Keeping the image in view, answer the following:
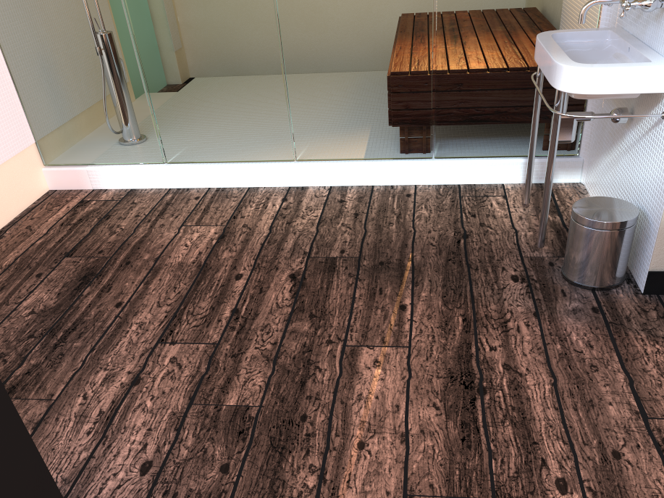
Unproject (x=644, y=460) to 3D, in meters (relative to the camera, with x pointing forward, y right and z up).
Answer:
(1.60, 0.79, -0.53)

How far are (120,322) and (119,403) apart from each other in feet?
1.45

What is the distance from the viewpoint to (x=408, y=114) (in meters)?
3.05

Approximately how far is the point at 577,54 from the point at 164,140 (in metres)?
1.97

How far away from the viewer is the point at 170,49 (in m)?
3.03

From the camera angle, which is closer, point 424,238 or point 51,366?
point 51,366

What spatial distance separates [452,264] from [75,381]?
1.41 metres

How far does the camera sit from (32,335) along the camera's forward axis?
2.27m

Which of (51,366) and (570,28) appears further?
(570,28)

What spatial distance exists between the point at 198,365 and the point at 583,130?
6.79 feet

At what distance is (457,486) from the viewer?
158 centimetres

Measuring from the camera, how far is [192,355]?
211 centimetres

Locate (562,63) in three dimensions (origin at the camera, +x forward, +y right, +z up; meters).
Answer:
(2.07, 0.74, 0.60)

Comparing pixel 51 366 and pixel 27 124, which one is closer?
pixel 51 366

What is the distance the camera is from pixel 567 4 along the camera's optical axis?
8.92 feet

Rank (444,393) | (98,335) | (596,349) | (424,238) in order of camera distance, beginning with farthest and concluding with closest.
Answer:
(424,238)
(98,335)
(596,349)
(444,393)

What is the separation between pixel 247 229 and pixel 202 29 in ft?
3.07

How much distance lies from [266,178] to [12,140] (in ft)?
4.10

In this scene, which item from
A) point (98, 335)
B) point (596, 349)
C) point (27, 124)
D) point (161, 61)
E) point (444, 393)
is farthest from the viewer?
point (27, 124)

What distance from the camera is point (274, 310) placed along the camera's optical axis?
2.30m

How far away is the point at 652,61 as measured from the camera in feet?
6.59

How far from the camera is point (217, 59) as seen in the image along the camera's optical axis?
302cm

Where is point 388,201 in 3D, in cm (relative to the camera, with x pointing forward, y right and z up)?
(306, 27, 23)
